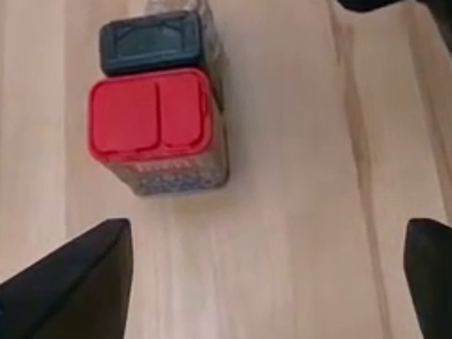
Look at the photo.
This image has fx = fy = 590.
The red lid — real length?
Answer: 2.5 in.
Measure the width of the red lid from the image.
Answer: 1.8 in.
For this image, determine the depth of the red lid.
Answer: 11.9 in.
